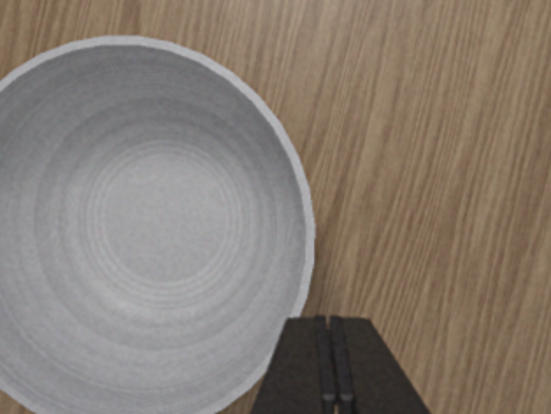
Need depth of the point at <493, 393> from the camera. 9.6 inches
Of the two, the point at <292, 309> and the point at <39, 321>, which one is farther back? The point at <39, 321>
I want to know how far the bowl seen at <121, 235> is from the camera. 10.0 inches
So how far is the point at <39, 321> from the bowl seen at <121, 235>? 1.9 inches
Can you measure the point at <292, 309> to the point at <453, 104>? 4.6 inches
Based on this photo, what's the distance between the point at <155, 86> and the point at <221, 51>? 1.6 inches
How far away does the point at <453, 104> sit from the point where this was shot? 9.3 inches
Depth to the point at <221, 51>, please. 9.7 inches
